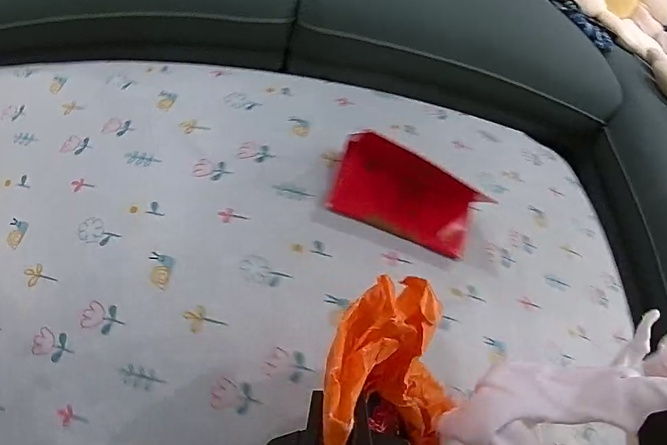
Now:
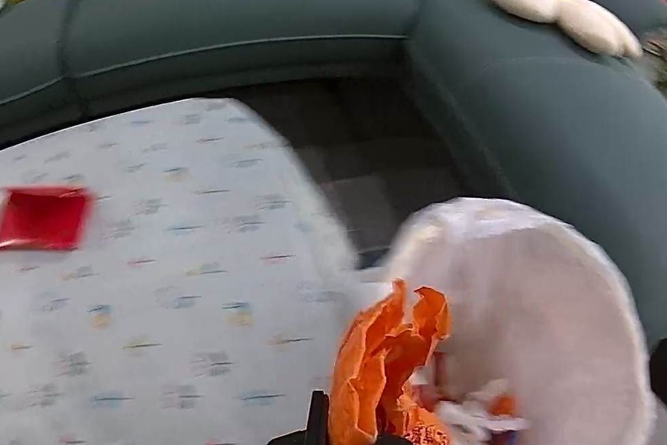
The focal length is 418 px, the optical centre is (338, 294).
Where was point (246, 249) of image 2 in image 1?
[602, 323]
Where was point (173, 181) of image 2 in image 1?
[539, 224]
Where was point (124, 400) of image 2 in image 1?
out of view
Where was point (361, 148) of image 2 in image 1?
hidden
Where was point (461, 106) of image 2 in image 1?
[646, 212]
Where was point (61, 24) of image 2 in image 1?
out of view
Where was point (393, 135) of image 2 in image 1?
hidden
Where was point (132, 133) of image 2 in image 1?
[484, 145]
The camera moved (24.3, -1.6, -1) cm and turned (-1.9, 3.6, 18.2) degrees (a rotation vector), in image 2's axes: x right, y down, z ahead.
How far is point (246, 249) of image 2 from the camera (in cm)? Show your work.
Same point in image 1: (602, 323)
Lens distortion: too large to triangulate
Depth ≈ 29.1 cm
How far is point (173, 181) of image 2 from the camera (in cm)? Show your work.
Same point in image 1: (539, 224)
Lens distortion: too large to triangulate
Depth ≈ 30.8 cm
